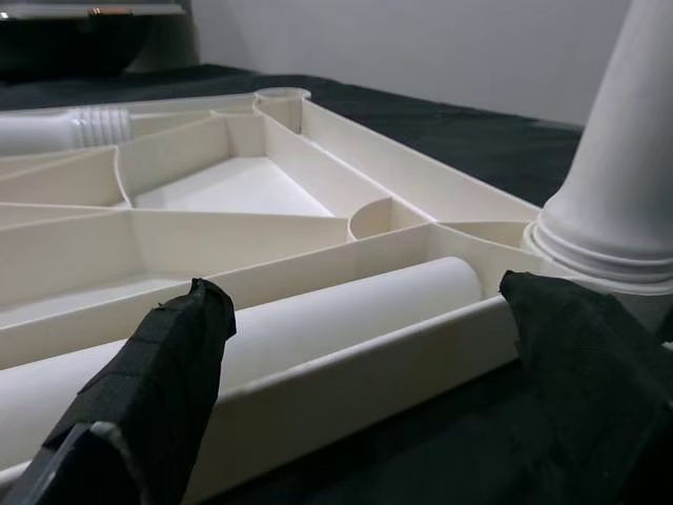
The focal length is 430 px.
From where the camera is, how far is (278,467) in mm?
120

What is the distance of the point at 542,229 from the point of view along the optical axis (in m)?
0.170

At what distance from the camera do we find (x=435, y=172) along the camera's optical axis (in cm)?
24.3

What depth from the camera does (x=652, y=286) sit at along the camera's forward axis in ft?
0.492

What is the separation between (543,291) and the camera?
0.089 meters

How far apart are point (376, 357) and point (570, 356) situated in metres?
0.057

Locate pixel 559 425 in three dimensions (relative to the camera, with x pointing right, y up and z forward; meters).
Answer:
(0.038, -0.031, 0.077)

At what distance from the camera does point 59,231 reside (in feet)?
0.614

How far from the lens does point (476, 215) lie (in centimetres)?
22.0

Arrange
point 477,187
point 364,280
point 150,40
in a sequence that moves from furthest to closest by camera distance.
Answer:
point 150,40 > point 477,187 > point 364,280

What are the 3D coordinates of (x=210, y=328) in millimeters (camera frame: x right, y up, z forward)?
(-28, -16, 89)

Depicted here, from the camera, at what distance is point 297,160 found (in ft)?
1.027

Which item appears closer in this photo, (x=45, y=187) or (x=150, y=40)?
(x=45, y=187)

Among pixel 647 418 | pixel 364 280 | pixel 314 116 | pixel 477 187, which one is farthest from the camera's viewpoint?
pixel 314 116

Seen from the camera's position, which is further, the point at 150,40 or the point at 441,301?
the point at 150,40

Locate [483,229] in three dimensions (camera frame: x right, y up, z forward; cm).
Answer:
(5.9, 1.0, 18.4)

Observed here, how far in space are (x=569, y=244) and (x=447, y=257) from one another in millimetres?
45

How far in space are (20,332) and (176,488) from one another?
0.089 meters

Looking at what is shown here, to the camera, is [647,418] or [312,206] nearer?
[647,418]

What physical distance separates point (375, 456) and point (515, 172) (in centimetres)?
28.7

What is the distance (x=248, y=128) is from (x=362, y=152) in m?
0.104

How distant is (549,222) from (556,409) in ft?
0.343

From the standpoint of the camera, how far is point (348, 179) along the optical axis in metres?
0.255
